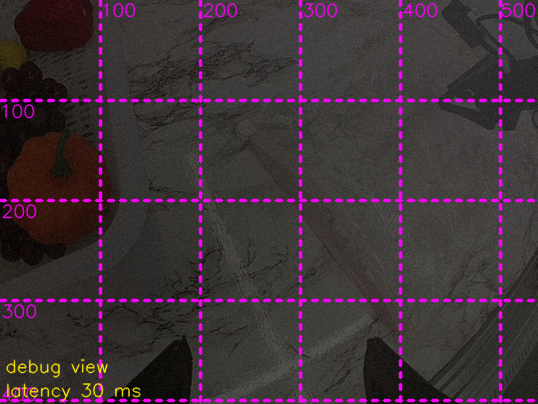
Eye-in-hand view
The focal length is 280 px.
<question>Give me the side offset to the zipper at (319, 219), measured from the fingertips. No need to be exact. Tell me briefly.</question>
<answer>About 39 mm right.</answer>
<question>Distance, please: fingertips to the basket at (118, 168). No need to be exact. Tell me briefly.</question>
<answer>Approximately 107 mm.</answer>
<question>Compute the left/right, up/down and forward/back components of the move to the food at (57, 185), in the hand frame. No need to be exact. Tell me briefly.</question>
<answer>It's 138 mm left, 40 mm up and 73 mm forward.</answer>
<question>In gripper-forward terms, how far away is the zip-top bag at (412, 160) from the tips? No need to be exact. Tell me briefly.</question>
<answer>229 mm or so.</answer>
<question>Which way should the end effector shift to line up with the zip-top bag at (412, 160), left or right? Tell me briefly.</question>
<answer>Easy: right.</answer>
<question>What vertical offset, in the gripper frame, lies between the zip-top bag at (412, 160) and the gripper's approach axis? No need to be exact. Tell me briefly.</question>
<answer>A correction of 13 mm up.</answer>
